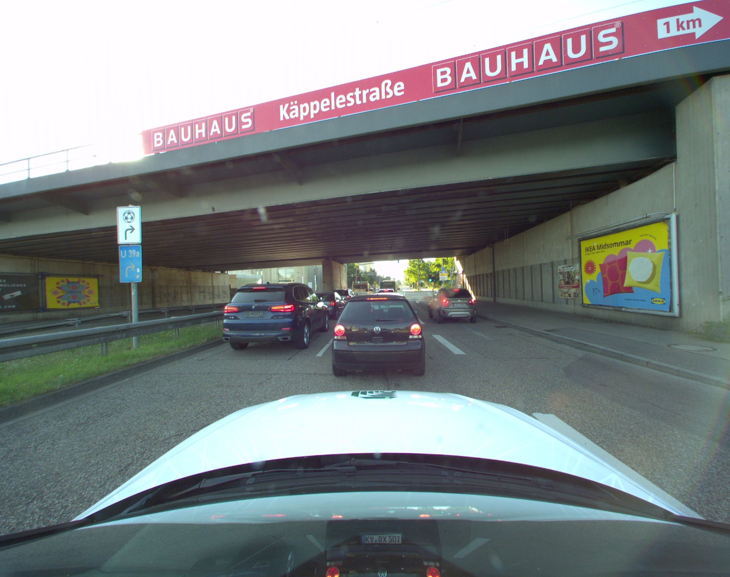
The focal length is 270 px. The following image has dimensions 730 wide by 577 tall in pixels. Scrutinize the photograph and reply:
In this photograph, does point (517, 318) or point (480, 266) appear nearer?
point (517, 318)

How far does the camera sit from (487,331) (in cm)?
969

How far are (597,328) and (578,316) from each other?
3.15m

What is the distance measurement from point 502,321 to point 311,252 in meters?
18.8

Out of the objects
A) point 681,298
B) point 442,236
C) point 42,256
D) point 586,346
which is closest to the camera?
point 586,346

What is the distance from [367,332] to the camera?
449 cm

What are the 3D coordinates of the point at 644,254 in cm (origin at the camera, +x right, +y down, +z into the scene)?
(824, -95, 820)

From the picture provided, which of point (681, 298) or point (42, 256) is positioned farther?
point (42, 256)

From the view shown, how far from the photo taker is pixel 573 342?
23.6 feet

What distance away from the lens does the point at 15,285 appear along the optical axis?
19268 mm

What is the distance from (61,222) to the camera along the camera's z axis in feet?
48.1

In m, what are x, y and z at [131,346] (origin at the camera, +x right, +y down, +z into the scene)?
(-6.28, 1.55, 7.17)

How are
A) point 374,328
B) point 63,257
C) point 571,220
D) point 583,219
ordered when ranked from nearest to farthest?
point 374,328 → point 583,219 → point 571,220 → point 63,257

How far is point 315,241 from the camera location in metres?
19.7

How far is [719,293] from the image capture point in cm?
645

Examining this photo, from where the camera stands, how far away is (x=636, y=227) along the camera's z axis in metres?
8.43

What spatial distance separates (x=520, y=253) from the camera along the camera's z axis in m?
16.8

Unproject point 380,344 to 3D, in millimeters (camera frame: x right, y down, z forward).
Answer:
(171, 933, 4463)

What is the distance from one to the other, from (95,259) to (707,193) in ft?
122

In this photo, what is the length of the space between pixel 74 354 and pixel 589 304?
1590 centimetres

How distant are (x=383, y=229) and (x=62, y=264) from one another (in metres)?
26.4

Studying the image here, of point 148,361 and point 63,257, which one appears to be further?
point 63,257

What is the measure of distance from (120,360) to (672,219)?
1352 centimetres
